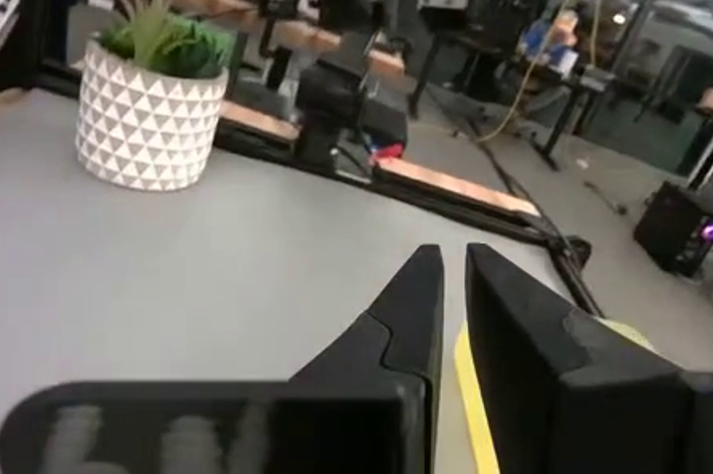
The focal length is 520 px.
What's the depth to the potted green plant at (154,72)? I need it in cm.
49.0

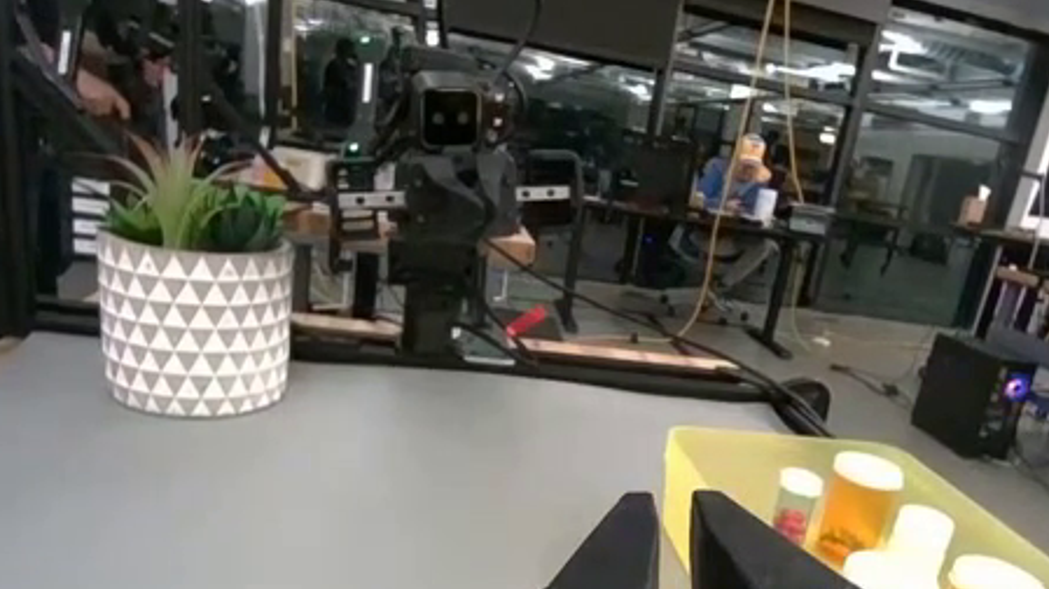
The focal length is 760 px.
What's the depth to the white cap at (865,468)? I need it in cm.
50.8

